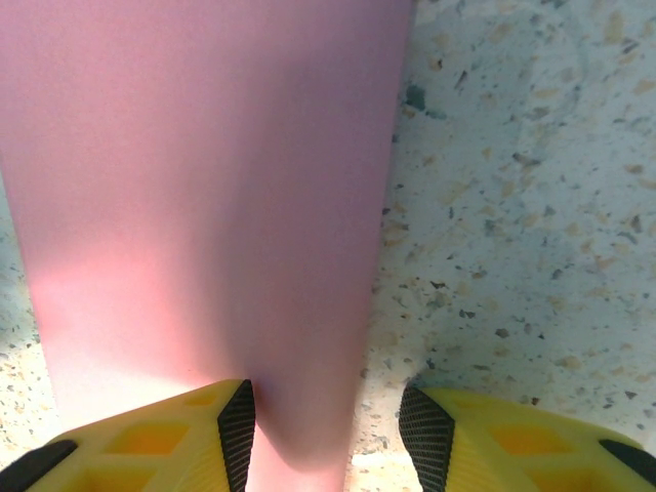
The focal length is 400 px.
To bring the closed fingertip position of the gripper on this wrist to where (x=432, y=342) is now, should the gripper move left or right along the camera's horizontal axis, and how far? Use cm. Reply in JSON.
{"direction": "right", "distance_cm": 2.0}

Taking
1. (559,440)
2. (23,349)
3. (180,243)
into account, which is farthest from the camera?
(23,349)

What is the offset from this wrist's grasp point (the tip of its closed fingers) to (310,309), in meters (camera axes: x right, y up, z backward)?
(-0.006, 0.022, 0.006)

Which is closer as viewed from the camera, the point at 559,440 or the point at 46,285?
the point at 559,440

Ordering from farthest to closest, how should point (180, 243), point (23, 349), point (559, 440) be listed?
point (23, 349), point (180, 243), point (559, 440)

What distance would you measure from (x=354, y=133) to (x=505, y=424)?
5.7 centimetres

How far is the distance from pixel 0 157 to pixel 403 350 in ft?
0.332

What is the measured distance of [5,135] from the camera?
8.9 centimetres

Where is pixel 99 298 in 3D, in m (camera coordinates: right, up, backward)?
(-0.058, -0.012, -0.100)

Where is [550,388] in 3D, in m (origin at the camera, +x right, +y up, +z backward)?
(0.045, -0.028, -0.080)

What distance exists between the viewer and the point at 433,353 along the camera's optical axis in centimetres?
8.3

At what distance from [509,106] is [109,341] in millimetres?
107

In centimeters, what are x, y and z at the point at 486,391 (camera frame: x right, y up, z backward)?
(3.3, -3.0, -8.4)

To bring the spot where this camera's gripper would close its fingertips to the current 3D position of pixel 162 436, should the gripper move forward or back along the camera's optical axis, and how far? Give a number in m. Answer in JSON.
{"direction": "back", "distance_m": 0.022}

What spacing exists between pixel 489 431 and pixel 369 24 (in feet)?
0.231

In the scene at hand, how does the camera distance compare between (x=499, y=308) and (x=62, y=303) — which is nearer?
(x=499, y=308)

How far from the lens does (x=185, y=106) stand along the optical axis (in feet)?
0.253

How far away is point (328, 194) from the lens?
0.077 m

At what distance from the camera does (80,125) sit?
0.275 ft

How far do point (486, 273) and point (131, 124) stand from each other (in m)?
0.076

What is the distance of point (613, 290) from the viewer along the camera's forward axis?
0.231ft

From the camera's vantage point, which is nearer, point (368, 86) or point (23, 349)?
point (368, 86)

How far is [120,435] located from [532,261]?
0.077 meters

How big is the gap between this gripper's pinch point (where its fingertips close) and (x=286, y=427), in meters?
0.018

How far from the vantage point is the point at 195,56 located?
73 mm

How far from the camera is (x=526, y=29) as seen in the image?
0.197 feet

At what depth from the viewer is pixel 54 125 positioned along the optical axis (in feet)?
0.280
